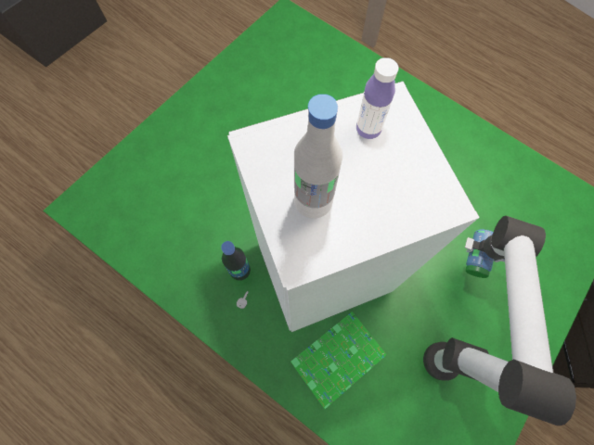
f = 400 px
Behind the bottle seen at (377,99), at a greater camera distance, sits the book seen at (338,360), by 0.527 m.
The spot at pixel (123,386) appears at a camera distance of 1.831 m.
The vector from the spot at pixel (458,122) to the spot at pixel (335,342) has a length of 0.868 m.
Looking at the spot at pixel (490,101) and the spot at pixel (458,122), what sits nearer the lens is the spot at pixel (458,122).
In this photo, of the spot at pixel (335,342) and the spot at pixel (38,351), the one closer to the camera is the spot at pixel (335,342).
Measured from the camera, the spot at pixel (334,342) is 1.106 m away.
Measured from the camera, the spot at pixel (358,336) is 1.111 m away.
